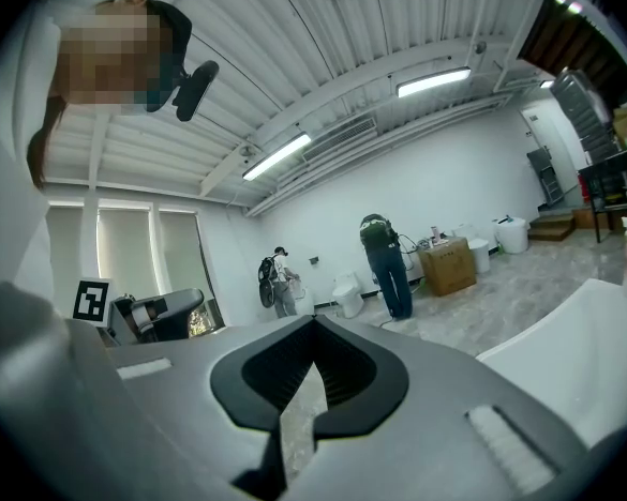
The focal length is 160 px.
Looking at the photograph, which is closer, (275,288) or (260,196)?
(275,288)

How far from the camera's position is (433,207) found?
228.8 centimetres

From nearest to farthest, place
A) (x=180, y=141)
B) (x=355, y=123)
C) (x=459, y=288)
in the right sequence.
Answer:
1. (x=180, y=141)
2. (x=459, y=288)
3. (x=355, y=123)

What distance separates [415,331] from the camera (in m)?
1.424

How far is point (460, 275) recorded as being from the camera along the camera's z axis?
1625 millimetres

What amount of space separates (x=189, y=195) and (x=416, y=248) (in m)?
3.800

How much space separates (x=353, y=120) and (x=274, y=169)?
1.581 m

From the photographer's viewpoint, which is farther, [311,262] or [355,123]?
[311,262]

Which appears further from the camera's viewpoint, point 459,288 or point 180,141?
point 459,288

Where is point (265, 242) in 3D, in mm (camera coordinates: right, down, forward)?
(-1130, -180, 3701)

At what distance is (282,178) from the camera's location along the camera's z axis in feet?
9.527

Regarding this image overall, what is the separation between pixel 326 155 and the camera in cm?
237.9

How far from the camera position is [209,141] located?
1571 mm

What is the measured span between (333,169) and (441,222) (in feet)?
6.810

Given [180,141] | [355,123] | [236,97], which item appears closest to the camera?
[236,97]

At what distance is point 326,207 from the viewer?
10.097 ft

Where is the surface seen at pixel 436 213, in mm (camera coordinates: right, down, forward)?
(2087, -590, 2280)

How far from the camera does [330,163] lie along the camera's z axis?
8.030 feet

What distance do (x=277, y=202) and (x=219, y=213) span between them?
1.239 m

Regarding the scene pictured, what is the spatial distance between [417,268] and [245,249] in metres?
3.272

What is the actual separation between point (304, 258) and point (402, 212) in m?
2.089

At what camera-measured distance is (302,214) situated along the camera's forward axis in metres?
3.308

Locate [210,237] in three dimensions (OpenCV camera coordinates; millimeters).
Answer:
(-1835, -212, 2607)
